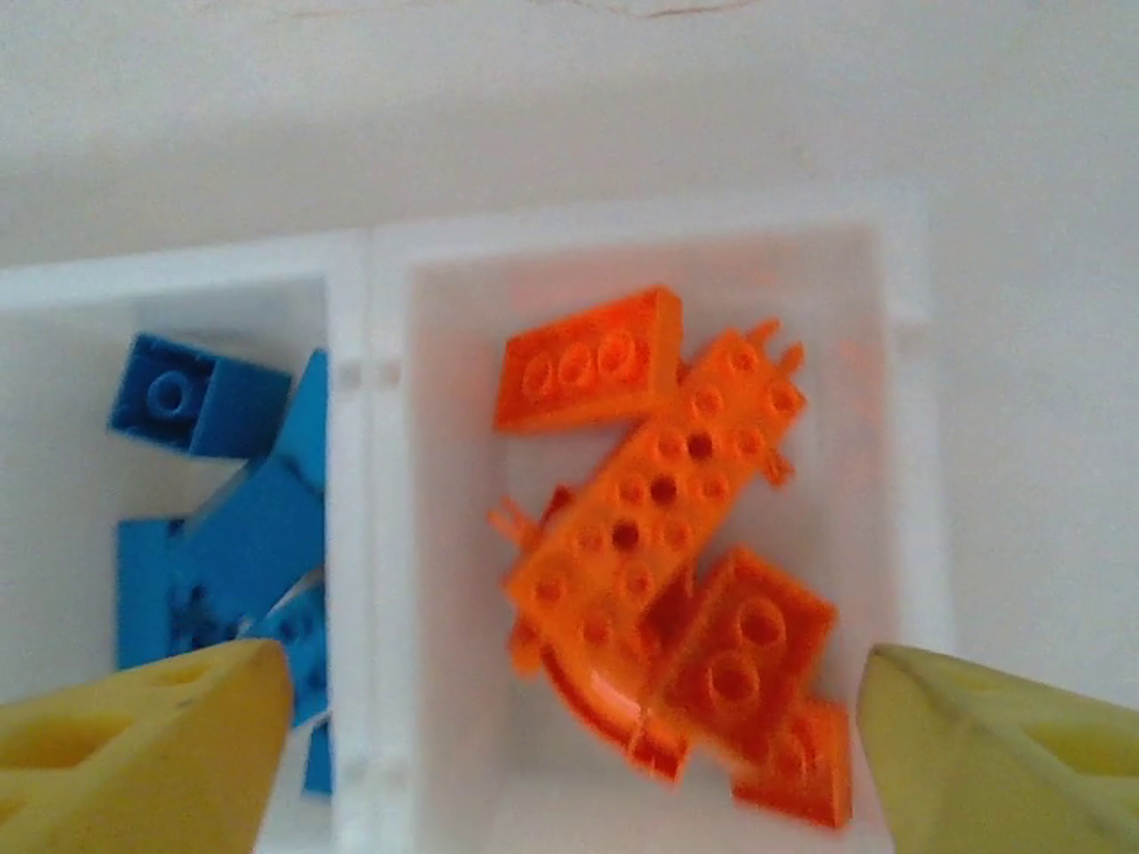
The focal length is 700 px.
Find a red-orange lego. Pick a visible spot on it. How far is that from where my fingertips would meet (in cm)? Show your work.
Where the fingertips would meet: pixel (576, 677), depth ≈ 9.4 cm
Red-orange lego: pixel (602, 363), depth ≈ 18.7 cm
Ahead = object depth - fingertip depth = 18.7 - 9.4 = 9.3 cm
Right of the fingertips ≈ 0.8 cm
Down from the fingertips ≈ -5.0 cm
Total distance = √(ahead² + right² + down²) = √(9.3² + 0.8² + (-5.0)²) = 10.6 cm
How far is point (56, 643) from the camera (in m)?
0.20
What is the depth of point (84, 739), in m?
0.07
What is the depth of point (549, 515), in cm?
21.1
